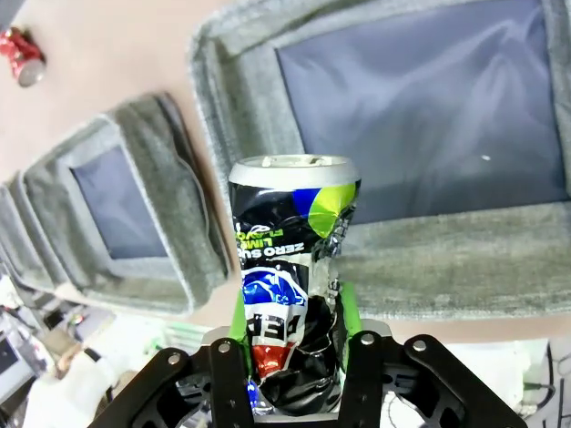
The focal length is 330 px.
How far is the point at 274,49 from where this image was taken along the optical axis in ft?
0.782

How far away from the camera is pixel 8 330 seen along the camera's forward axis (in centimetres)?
197.4

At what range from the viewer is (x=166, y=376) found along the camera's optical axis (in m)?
0.092

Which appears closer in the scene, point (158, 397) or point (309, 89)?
point (158, 397)

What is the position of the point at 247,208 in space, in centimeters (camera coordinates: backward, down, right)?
(-10.8, -0.2, -1.2)

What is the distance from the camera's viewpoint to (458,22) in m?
0.179

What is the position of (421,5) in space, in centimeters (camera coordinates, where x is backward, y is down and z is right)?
(-18.3, -14.3, 9.2)

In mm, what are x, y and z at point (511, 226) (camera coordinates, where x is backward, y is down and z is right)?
(-217, 8, 175)

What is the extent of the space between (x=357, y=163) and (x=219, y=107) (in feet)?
0.376

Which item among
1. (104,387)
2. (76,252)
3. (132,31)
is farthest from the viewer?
(104,387)

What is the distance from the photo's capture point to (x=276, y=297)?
0.375ft

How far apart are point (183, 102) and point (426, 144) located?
0.228 meters

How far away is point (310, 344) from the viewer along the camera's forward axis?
4.66 inches

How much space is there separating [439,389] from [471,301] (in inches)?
5.01

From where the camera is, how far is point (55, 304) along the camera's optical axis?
184.7 cm

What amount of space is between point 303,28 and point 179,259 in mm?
225

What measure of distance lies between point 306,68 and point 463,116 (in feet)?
0.400

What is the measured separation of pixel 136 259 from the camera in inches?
17.72

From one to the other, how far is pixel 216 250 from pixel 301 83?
0.198m

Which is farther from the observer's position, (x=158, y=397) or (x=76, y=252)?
(x=76, y=252)

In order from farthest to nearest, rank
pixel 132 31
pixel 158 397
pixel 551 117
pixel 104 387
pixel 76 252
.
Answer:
pixel 104 387
pixel 76 252
pixel 132 31
pixel 551 117
pixel 158 397

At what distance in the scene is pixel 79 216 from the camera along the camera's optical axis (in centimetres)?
45.9

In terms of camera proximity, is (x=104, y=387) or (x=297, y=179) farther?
(x=104, y=387)
